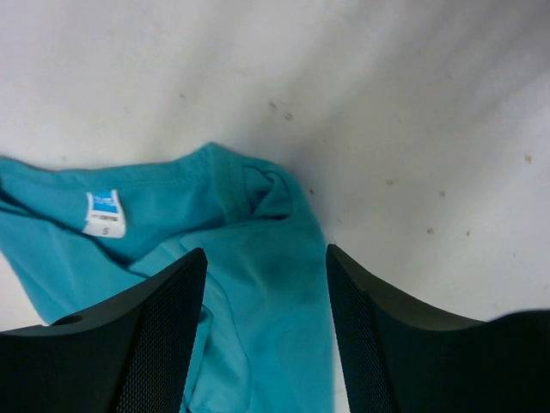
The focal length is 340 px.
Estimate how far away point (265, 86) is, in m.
0.13
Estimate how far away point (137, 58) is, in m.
0.14
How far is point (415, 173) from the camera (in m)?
0.14
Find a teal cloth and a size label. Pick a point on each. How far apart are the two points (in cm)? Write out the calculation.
Teal cloth: pixel (262, 357), depth ~ 21.4 cm
Size label: pixel (106, 221), depth ~ 19.5 cm
Gap across the image ~ 12.5 cm
Depth gap = 21.4 - 19.5 = 1.9 cm
Distance = sqrt(gap across the image**2 + depth gap**2) = sqrt(12.5**2 + 1.9**2) = 12.6 cm
